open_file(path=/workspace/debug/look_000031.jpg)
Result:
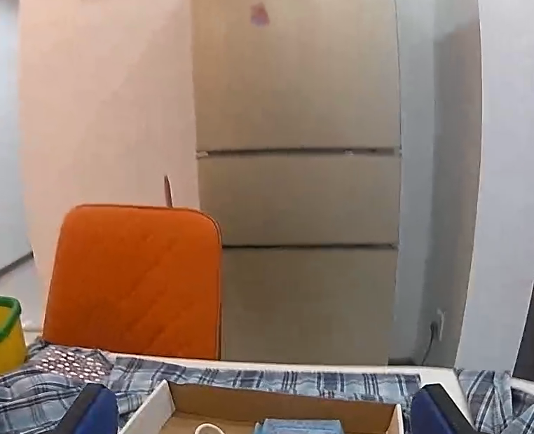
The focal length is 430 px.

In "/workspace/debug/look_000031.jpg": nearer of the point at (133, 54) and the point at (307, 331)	point at (307, 331)
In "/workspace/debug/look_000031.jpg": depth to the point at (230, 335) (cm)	118
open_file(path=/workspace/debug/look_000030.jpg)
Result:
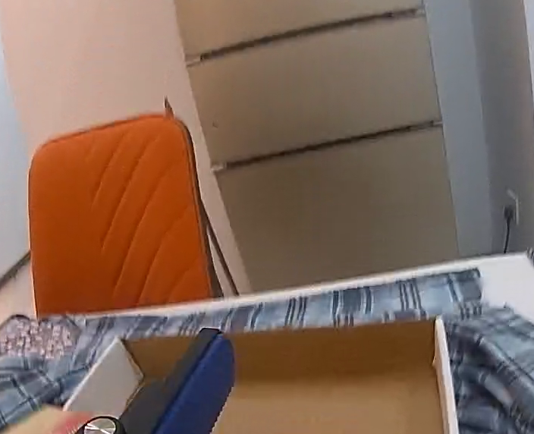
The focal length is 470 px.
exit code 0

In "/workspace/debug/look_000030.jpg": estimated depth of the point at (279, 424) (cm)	27
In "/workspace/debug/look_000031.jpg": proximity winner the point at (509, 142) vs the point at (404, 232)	point at (509, 142)
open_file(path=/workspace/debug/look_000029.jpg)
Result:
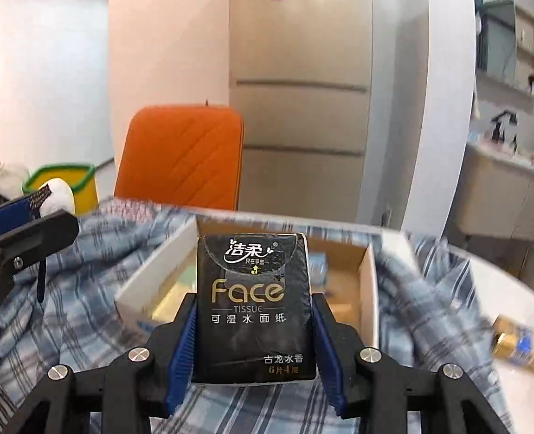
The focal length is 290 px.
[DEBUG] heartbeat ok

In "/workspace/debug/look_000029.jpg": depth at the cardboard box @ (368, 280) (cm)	29
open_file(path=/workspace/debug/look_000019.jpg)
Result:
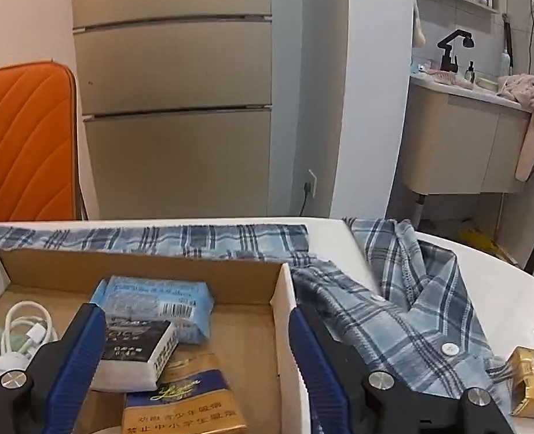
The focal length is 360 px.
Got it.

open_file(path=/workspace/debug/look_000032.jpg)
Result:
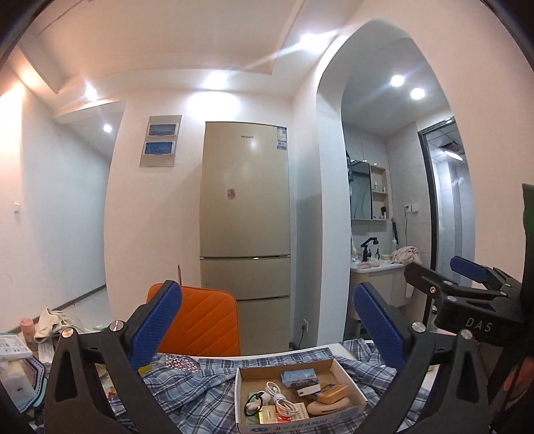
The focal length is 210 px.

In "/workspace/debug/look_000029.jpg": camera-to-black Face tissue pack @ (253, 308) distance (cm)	10
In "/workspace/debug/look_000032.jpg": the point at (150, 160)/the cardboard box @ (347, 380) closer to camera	cardboard box @ (347, 380)
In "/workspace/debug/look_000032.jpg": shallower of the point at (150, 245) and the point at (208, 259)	point at (208, 259)
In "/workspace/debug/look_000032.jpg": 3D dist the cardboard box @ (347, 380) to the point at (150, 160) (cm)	183
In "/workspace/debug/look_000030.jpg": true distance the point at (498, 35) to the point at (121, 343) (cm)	118
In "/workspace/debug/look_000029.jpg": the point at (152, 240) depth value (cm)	38
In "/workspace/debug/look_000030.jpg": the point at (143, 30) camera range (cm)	143
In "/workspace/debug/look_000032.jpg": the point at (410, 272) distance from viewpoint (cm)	14
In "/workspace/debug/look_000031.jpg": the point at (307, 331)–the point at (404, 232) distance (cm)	68
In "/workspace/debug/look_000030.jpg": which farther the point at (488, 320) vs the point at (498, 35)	point at (498, 35)
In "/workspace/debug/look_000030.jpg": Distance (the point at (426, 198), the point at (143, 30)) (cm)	106
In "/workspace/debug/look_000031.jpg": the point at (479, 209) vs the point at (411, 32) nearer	point at (479, 209)
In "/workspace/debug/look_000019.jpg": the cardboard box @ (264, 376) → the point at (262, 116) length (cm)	82
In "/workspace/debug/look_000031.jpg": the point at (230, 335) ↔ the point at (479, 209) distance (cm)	80
